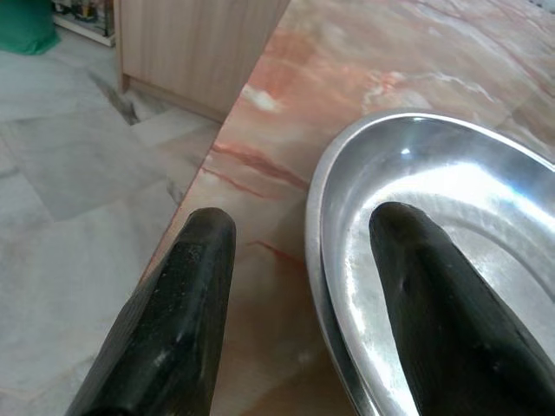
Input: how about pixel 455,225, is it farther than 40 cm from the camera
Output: No
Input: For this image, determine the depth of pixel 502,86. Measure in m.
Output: 0.328 m
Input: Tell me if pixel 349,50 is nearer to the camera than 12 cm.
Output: No
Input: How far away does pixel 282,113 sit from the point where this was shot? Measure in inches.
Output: 7.5 in
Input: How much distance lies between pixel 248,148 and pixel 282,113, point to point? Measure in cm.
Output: 3.5 cm
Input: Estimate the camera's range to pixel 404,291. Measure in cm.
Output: 7.8 cm
